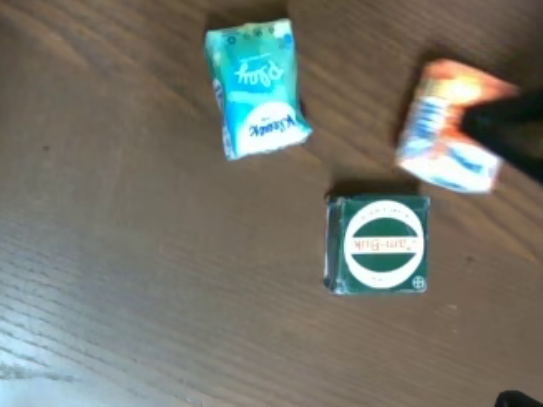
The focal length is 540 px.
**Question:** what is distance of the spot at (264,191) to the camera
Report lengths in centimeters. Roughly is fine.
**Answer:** approximately 35 cm

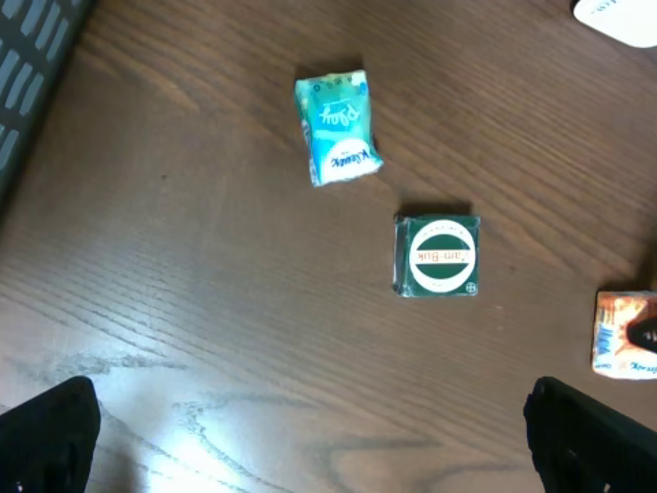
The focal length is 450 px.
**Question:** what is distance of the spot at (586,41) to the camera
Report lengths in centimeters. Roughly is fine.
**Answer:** approximately 39 cm

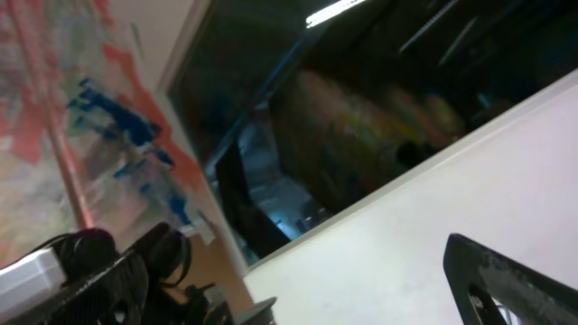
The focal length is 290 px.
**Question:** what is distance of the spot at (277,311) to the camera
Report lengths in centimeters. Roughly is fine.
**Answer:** approximately 103 cm

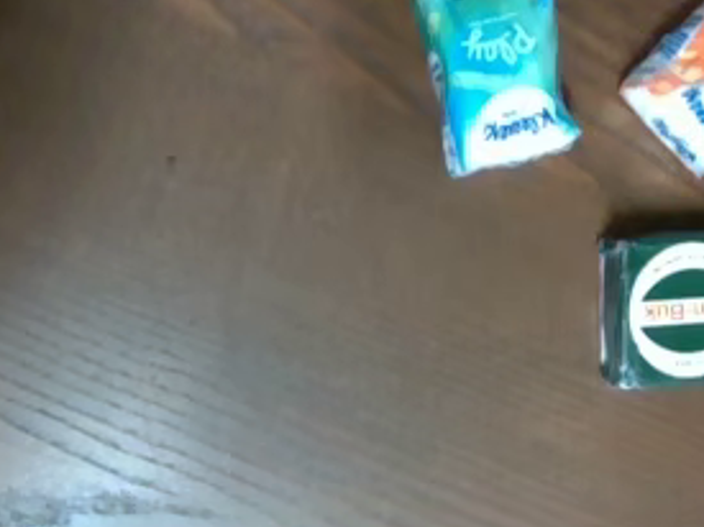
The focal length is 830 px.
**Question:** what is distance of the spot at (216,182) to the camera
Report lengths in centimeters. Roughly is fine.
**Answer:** approximately 34 cm

